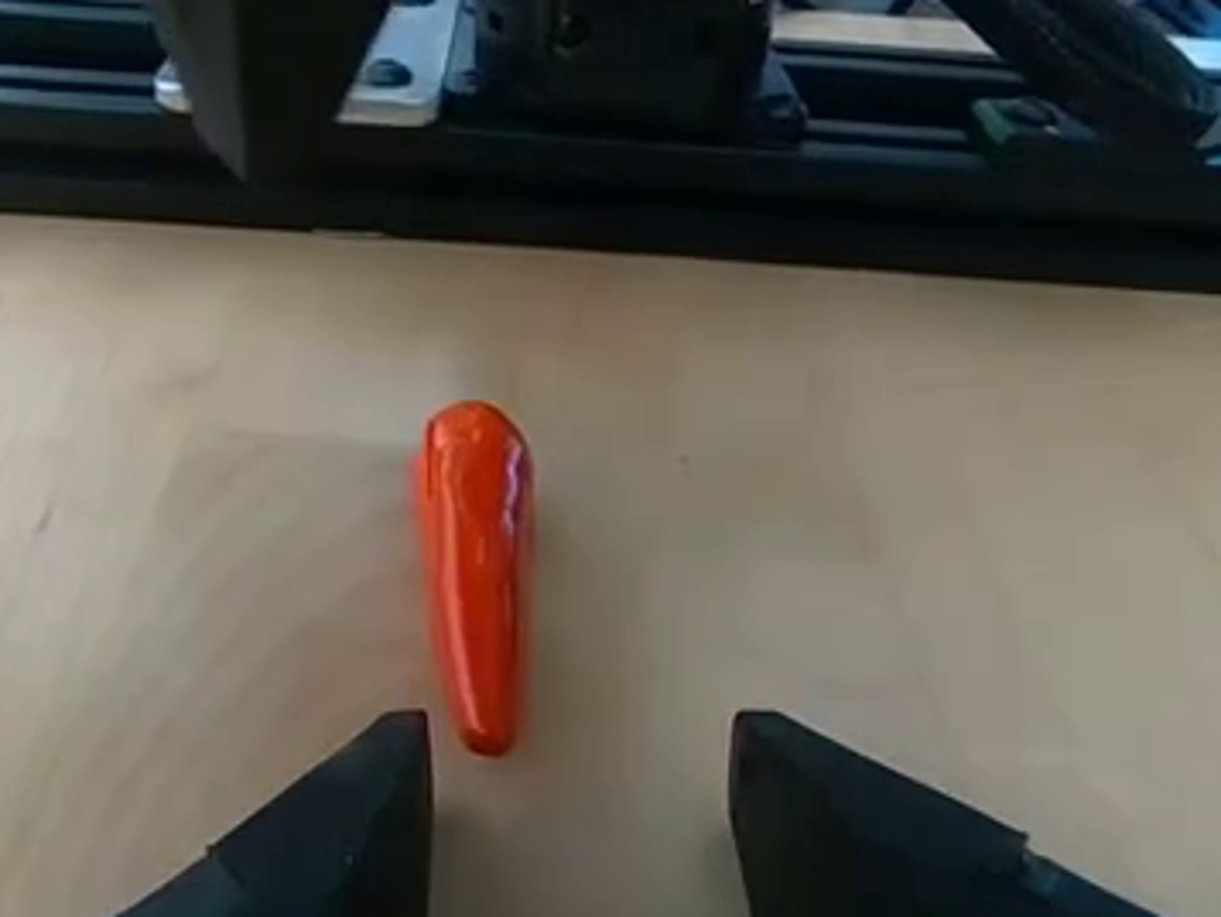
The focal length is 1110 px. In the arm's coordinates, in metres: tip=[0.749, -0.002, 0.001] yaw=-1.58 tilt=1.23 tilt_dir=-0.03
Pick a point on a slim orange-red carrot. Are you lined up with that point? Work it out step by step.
Slim orange-red carrot: at (477, 614)
Where the gripper would land if it went straight down: (587, 782)
Gap right in the image: about -0.011 m
Gap up in the image: about 0.004 m
Image right, in the arm's axes = (cos(yaw), sin(yaw)) = (cos(-1.58), sin(-1.58)) = (-0.009, -1.000)
Image up, in the arm's axes = (-sin(yaw), cos(yaw)) = (1.000, -0.009)
Move = gap right * image right + gap up * image up = -0.011 * (-0.009, -1.000) + 0.004 * (1.000, -0.009) = (0.004, 0.011) m
Target = tip + move = (0.749, -0.002) + (0.004, 0.011) = (0.753, 0.009) m
Length of the move = sqrt(0.004^2 + 0.011^2) = 0.012 m
Lined up (within 0.02 m)? 0.012 < 0.02, so yes
